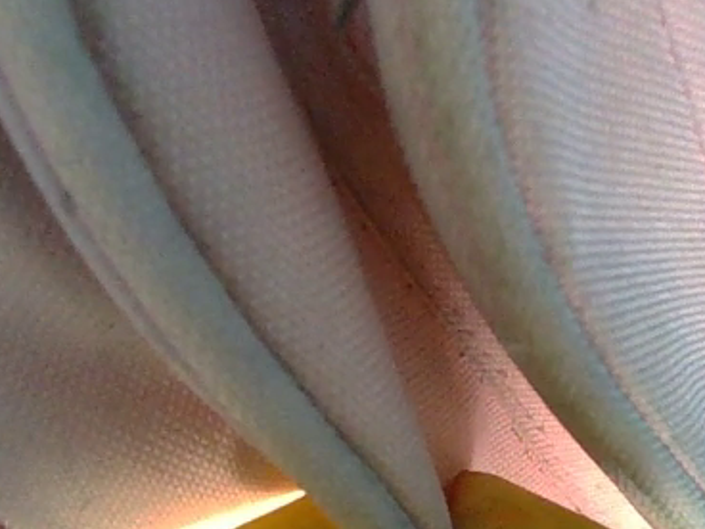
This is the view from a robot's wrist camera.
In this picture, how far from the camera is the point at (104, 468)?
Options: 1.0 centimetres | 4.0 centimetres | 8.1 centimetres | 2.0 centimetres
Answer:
8.1 centimetres
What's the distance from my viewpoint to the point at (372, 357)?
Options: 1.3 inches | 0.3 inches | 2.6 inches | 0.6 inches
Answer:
2.6 inches
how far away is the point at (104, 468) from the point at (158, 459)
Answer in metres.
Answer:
0.006 metres.
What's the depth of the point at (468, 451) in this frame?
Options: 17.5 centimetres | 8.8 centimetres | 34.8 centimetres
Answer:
8.8 centimetres
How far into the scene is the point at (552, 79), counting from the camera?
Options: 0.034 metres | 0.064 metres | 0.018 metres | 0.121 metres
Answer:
0.064 metres
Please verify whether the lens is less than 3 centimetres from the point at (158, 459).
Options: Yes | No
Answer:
No
